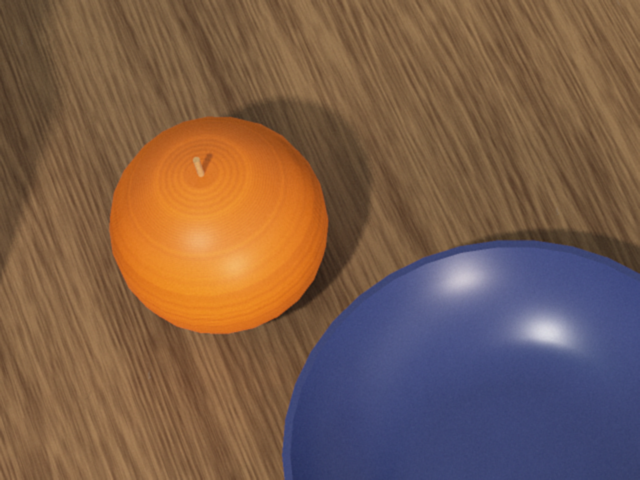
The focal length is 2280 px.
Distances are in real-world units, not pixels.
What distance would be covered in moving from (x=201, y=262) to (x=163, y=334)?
0.072m

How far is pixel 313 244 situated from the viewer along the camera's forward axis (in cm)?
85.9

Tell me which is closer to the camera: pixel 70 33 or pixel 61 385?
pixel 61 385

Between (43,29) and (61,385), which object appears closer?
(61,385)

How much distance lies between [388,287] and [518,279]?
5.0 cm

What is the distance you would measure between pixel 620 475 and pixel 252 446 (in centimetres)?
14.1

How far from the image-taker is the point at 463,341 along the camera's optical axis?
87.3cm

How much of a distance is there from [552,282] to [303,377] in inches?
4.03

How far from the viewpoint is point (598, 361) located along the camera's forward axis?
0.863m

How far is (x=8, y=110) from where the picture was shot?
965 mm

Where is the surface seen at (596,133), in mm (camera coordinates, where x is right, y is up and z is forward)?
(112, 43, 921)

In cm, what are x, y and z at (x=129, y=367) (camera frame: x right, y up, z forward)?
(-7.5, -5.0, 89.7)

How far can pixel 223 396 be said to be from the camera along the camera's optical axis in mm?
885

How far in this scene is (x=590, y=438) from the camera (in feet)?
2.795

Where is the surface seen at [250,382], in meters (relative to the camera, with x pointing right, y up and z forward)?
(-0.027, -0.056, 0.887)

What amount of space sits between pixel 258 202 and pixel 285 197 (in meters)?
0.012

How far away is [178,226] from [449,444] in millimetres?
132

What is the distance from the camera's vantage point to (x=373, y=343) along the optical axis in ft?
2.839

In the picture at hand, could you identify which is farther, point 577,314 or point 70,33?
point 70,33

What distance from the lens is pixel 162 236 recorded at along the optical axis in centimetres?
84.2

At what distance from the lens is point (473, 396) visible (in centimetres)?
86.7
